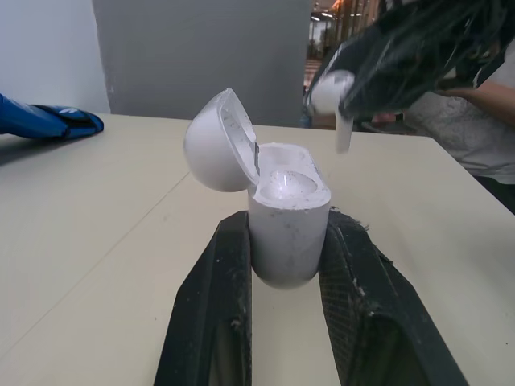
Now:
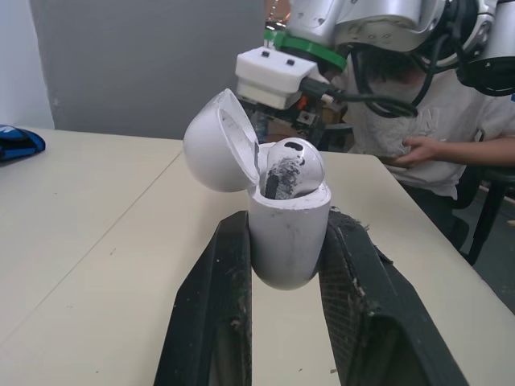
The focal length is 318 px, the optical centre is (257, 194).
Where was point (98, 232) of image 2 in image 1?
[150, 203]
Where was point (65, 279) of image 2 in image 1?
[121, 242]
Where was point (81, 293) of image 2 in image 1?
[135, 254]
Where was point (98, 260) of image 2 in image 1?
[150, 228]
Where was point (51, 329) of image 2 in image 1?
[110, 282]
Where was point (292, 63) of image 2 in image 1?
moved
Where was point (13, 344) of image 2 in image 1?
[79, 292]
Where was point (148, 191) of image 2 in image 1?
hidden
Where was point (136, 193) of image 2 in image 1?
[184, 170]
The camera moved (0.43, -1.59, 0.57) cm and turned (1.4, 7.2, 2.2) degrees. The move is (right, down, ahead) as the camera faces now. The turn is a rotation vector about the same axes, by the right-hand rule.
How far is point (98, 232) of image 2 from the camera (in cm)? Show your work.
Same point in image 1: (150, 203)
Lens distortion: small
Corrected for the turn = (150, 203) rotated by (-1.4, -7.2, -2.2) degrees = (104, 217)
Shift in y = 217 − 232 = -15 px
Pixels from centre = 217 − 194 = 23 px
Depth = (focal length × move down − pixels from centre × move ahead) ÷ shift = (318 × (-1.59) − 23 × 0.57) ÷ (-15) = (-505.62 − 13.11) ÷ (-15) = -518.73 ÷ (-15) = 34.6 cm
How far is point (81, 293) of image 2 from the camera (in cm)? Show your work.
Same point in image 1: (135, 254)
Lens distortion: small
Corrected for the turn = (135, 254) rotated by (-1.4, -7.2, -2.2) degrees = (89, 272)
Shift in y = 272 − 293 = -21 px
Pixels from centre = 272 − 194 = 78 px
Depth = (focal length × move down − pixels from centre × move ahead) ÷ shift = (318 × (-1.59) − 78 × 0.57) ÷ (-21) = (-505.62 − 44.46) ÷ (-21) = -550.08 ÷ (-21) = 26.2 cm
